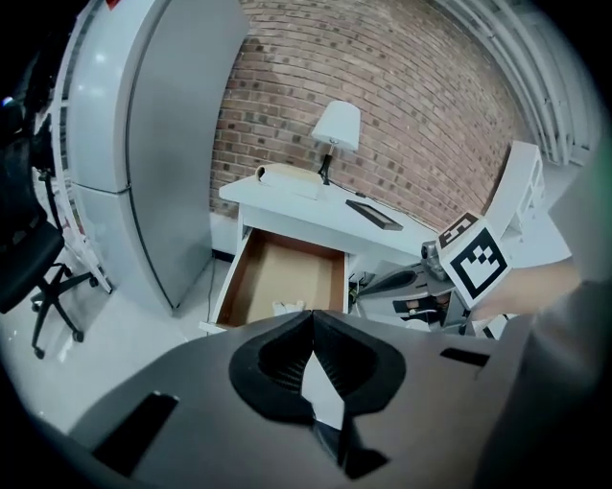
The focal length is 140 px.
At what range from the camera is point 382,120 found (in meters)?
0.58

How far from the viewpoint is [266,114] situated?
22.73 inches

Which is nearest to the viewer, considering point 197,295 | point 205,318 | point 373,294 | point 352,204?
point 373,294

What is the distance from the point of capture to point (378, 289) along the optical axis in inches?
7.46

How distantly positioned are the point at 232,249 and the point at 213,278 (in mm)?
239

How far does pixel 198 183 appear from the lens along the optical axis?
0.60 meters

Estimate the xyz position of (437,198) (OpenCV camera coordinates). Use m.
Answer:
(0.960, -0.331, 0.807)

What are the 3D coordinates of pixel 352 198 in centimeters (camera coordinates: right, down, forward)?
(18.4, -18.1, 54.3)

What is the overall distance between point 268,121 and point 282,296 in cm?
82.0

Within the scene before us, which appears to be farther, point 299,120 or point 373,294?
point 299,120

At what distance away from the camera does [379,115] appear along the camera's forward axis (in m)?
0.57

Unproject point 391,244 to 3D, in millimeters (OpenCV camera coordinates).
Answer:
(186, 1, 286)

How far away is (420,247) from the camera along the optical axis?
328 millimetres

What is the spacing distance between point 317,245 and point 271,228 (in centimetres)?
19.7

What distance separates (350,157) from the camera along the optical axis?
2.316ft

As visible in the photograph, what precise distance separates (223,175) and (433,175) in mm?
1333

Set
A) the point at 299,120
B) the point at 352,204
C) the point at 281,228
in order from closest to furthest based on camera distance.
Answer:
1. the point at 281,228
2. the point at 352,204
3. the point at 299,120

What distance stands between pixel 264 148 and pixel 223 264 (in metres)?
0.82

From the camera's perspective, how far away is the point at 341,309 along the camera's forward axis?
1.124 ft

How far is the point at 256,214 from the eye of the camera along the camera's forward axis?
31.5 centimetres

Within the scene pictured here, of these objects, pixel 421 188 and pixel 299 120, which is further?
pixel 421 188

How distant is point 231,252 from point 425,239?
3.681 ft
